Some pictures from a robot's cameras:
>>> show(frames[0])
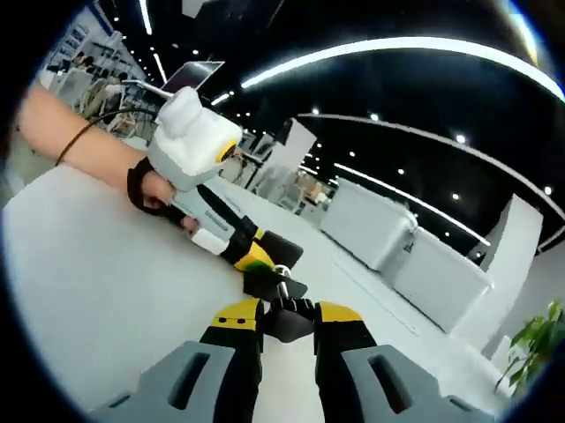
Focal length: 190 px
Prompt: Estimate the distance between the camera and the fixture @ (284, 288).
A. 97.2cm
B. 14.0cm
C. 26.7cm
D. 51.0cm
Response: B

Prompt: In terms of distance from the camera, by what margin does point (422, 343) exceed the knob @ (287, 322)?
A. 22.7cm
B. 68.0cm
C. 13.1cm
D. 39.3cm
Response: C

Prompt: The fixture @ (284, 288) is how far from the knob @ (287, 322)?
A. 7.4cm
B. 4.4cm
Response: B

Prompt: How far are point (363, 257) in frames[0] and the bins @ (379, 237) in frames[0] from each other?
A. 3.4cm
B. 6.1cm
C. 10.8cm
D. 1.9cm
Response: C

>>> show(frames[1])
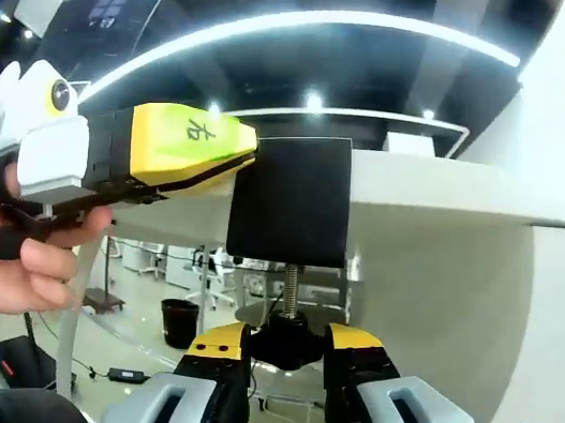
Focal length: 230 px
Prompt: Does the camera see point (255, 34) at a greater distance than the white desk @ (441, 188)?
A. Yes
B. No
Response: A

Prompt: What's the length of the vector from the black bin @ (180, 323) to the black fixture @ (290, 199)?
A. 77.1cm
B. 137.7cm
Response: B

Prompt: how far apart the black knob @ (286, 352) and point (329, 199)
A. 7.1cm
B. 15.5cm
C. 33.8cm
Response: A

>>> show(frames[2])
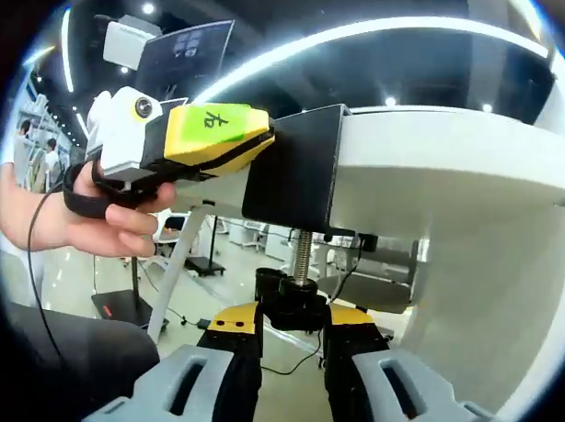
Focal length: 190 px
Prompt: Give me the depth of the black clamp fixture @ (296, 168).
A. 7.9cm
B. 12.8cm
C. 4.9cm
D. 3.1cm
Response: A

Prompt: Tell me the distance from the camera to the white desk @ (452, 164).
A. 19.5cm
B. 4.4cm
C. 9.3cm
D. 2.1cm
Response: B

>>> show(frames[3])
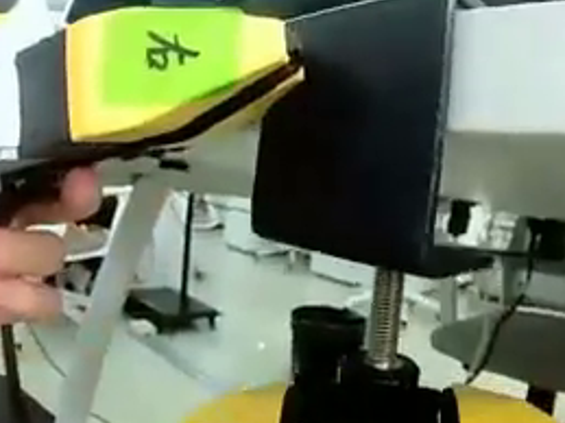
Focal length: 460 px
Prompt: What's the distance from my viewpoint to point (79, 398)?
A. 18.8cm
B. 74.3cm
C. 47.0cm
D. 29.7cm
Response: B

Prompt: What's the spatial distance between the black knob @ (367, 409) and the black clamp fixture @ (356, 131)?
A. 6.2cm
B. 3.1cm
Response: A

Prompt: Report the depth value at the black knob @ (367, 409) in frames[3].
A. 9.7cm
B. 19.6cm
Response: A

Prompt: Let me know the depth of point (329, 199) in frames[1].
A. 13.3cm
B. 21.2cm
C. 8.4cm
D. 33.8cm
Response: C

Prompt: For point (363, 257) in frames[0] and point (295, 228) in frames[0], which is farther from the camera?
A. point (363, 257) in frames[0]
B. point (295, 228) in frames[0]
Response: A

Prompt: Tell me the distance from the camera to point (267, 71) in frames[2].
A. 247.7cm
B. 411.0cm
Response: A

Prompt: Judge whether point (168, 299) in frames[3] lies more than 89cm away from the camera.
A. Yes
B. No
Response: A

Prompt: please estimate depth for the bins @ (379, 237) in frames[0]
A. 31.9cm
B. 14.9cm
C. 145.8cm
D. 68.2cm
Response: D

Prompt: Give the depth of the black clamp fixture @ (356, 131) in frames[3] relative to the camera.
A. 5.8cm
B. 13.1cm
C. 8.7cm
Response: C

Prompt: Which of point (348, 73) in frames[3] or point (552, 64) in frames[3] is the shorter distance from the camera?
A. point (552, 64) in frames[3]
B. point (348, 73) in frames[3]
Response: A

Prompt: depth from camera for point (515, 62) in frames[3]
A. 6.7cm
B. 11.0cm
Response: A

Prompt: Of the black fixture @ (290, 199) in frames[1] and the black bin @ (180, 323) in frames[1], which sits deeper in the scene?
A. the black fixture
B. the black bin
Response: B

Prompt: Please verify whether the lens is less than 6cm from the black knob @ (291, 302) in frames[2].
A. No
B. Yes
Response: A

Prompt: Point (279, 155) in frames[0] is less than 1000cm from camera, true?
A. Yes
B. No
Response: A

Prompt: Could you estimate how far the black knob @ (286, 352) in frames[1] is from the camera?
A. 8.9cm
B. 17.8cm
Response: A

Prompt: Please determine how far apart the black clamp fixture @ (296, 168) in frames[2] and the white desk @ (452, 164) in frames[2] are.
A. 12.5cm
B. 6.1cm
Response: B

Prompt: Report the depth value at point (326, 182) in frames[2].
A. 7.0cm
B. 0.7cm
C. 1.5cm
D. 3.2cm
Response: A

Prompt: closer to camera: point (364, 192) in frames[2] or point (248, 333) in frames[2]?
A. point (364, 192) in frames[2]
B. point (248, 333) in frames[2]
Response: B

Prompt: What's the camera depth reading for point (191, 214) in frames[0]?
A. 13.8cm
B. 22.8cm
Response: A

